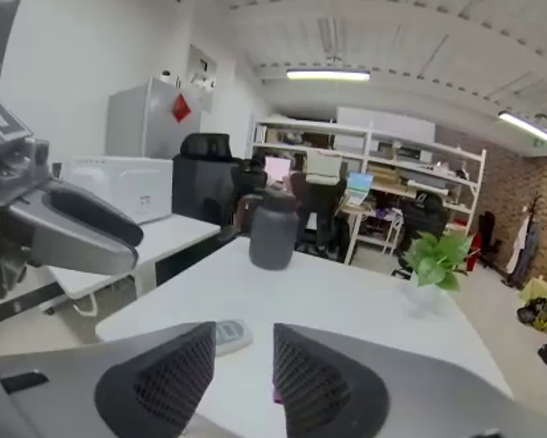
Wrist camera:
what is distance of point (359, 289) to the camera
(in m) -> 0.545
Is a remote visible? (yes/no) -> Yes.
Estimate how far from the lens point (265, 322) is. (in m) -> 0.369
